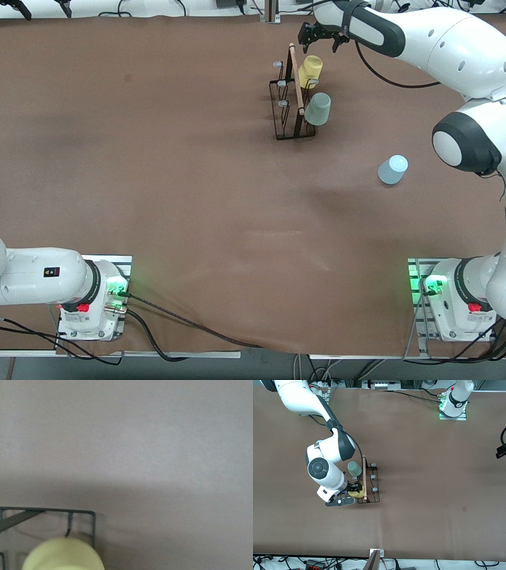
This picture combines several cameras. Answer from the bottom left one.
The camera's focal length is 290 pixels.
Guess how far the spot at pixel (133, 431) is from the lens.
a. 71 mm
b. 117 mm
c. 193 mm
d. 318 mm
d
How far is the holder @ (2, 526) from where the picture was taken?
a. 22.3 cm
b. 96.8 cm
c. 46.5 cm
a
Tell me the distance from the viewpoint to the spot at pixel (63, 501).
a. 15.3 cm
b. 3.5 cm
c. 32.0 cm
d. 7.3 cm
c
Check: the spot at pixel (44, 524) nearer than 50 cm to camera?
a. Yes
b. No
a
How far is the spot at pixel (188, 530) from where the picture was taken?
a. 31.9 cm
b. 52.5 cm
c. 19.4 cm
a
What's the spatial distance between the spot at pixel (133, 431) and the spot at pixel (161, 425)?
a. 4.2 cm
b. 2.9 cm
b
